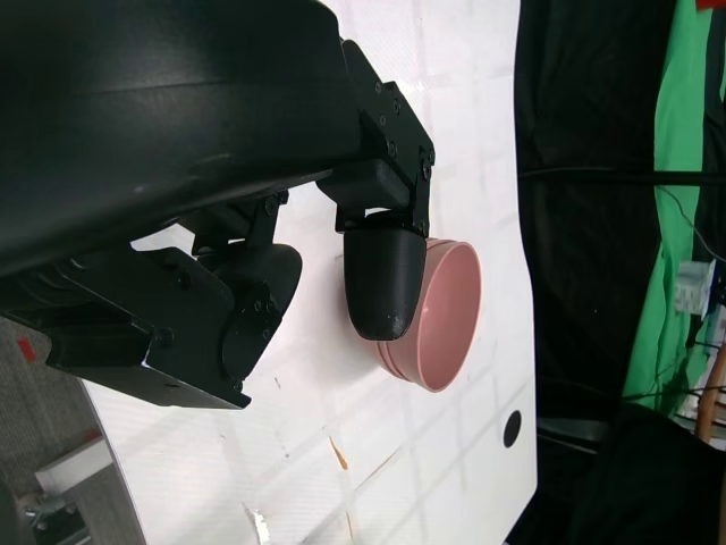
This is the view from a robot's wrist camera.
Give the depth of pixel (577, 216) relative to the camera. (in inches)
Its depth is about 35.3 in.

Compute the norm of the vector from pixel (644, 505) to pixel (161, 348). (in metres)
1.008 m or so.

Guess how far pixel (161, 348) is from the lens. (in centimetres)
8.9 cm.

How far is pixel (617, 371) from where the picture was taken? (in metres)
It's roughly 0.955 m from the lens.

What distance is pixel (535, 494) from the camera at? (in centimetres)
92.2 cm or so.

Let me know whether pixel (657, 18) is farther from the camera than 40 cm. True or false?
true

